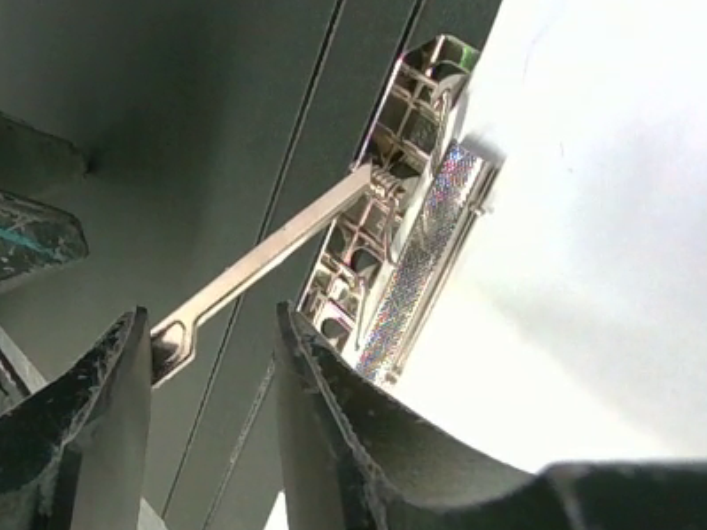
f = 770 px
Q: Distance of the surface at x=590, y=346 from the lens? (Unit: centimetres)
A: 15.4 cm
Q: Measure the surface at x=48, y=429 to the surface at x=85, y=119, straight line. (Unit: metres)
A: 0.191 m
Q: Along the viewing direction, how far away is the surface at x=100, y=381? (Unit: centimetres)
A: 9.9 cm
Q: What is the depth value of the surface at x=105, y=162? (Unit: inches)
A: 9.8 in
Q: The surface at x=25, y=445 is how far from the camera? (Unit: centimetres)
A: 7.8 cm
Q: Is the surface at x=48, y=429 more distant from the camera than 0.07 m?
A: yep
